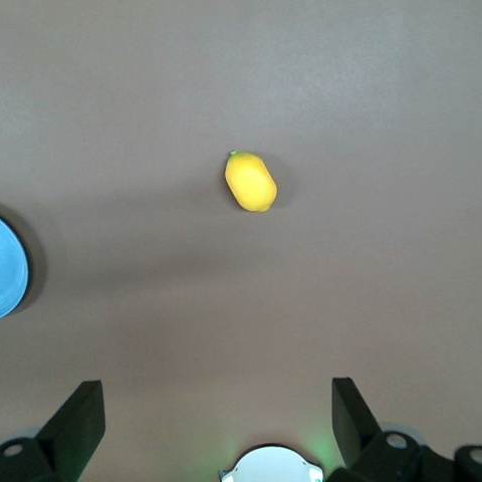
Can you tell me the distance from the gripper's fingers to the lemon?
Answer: 0.372 metres.
